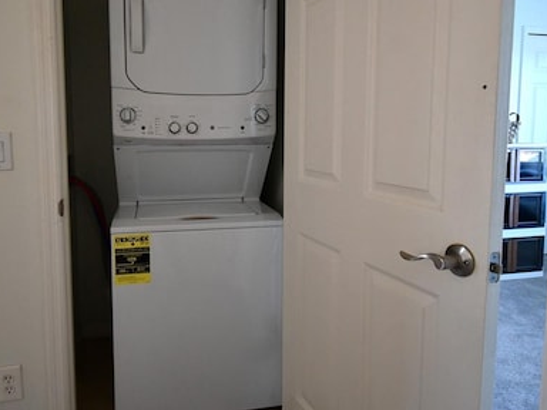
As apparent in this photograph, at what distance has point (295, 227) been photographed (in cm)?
137

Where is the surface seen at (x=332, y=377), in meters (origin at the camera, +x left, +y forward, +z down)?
(-0.17, 1.24, 0.51)

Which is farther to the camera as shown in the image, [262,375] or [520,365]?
[520,365]

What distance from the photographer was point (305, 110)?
49.2 inches

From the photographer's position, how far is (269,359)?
1.73 metres

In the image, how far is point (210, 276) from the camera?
5.19 ft

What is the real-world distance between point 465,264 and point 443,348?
0.65 ft

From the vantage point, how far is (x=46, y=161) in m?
1.23

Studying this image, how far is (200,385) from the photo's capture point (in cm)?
165

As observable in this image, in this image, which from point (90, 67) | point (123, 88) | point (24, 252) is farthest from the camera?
point (90, 67)

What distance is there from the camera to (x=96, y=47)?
79.8 inches

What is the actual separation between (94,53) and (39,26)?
95cm

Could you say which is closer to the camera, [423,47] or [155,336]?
[423,47]

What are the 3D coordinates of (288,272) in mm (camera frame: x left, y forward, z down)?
(-46, 1443, 236)

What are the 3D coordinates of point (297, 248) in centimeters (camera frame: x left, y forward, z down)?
(-7, 138, 14)

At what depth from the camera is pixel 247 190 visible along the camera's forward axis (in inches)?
74.5

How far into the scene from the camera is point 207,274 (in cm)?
157

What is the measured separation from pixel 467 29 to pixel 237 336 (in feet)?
4.47

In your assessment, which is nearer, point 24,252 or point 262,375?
point 24,252

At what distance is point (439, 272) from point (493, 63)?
0.42 meters

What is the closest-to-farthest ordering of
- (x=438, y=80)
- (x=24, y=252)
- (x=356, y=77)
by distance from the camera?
1. (x=438, y=80)
2. (x=356, y=77)
3. (x=24, y=252)

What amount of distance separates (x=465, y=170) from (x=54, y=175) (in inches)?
47.0

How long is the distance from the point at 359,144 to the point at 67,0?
6.15 feet
